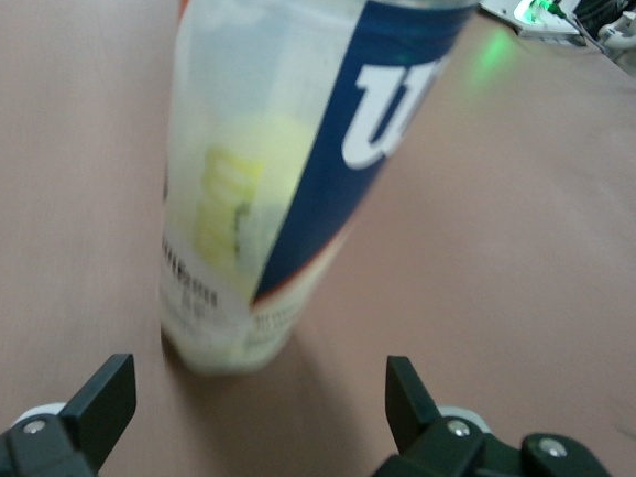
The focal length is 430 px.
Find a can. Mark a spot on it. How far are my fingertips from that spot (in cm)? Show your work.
Where the fingertips would meet: pixel (260, 378), depth: about 16.4 cm
Can: pixel (311, 50), depth: about 9.5 cm
Forward = object depth - fingertip depth = 9.5 - 16.4 = -6.9 cm
Right of the fingertips: about 1.6 cm
Down from the fingertips: about -10.0 cm
Straight-line distance = sqrt(forward^2 + right^2 + down^2) = sqrt((-6.9)^2 + 1.6^2 + (-10.0)^2) = 12.3 cm
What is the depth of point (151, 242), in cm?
27.0
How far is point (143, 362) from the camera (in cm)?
22.3
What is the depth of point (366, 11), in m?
0.09
